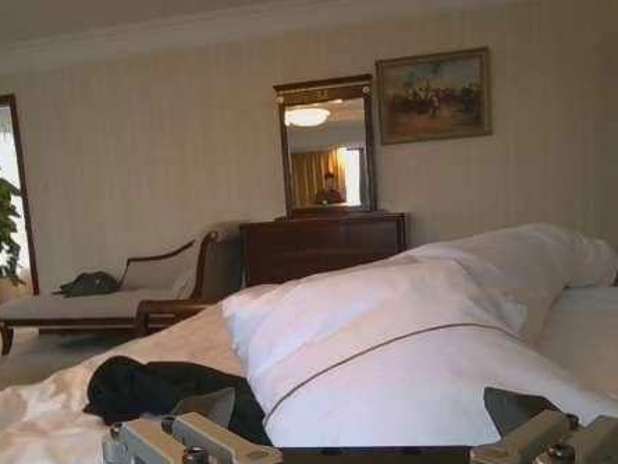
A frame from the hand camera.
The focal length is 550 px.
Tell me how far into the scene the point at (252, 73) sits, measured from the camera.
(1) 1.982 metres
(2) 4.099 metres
(2)
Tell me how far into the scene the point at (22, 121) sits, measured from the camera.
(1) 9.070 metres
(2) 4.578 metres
(2)
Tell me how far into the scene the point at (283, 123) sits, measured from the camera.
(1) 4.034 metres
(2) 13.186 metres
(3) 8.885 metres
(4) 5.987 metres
(1)
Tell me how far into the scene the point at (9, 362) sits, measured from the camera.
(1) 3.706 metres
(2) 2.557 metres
(1)
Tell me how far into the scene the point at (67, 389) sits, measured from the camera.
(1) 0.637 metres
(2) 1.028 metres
(2)
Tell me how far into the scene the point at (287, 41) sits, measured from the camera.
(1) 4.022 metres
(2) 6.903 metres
(1)
